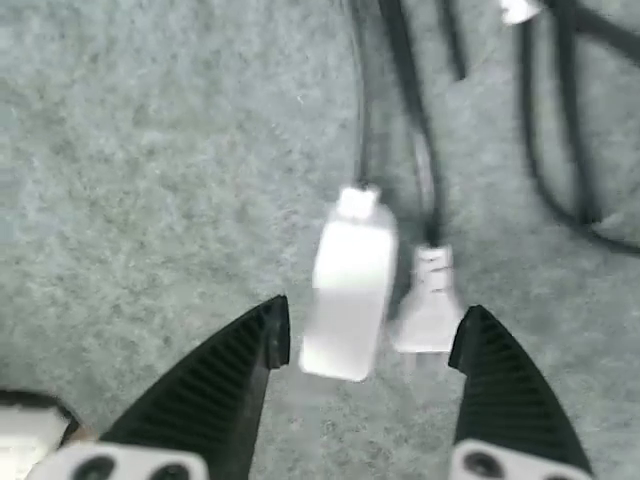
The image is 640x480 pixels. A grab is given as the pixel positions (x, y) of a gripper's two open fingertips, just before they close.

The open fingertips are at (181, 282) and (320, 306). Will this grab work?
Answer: No

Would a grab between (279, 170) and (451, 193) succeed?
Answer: No

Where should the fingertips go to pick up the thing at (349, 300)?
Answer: [[280, 259], [416, 278]]

